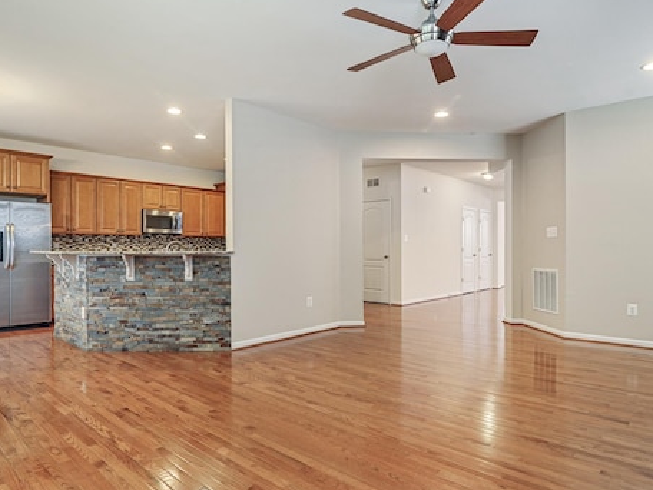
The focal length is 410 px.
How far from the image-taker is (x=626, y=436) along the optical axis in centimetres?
242

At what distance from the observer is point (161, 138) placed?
19.3 ft

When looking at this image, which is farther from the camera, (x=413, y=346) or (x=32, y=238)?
(x=32, y=238)

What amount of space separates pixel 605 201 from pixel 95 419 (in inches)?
212

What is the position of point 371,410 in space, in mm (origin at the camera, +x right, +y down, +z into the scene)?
(298, 1107, 2762)

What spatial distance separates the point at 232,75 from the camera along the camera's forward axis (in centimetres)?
370

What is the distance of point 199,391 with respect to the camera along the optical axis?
10.1ft

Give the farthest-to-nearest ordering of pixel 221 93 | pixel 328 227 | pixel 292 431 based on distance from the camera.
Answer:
pixel 328 227 → pixel 221 93 → pixel 292 431

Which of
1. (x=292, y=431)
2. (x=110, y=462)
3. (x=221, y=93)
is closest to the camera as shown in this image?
(x=110, y=462)

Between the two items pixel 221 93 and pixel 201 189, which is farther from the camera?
pixel 201 189

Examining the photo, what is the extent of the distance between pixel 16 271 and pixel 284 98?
436 centimetres

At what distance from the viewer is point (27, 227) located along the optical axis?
215 inches

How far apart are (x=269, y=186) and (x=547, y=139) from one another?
11.8ft

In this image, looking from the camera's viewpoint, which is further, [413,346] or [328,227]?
[328,227]

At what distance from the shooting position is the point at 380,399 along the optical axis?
2972 millimetres

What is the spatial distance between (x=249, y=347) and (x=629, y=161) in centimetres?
465

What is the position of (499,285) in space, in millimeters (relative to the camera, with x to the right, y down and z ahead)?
(4457, 1048, 10750)

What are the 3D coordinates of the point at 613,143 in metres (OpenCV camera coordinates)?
(3.22, -1.14, 4.69)

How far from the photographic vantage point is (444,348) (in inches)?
174

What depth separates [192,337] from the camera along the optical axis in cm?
430

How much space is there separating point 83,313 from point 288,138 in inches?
119

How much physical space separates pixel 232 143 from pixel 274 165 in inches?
22.8

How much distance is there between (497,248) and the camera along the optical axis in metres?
10.8
